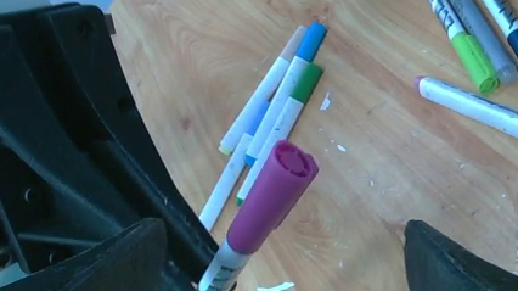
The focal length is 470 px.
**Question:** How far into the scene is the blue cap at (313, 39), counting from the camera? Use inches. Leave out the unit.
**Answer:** 14.5

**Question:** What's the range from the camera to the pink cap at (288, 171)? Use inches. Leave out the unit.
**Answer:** 4.4

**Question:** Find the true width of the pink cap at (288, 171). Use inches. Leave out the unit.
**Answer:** 0.4

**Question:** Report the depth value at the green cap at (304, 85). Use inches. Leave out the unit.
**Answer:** 14.1

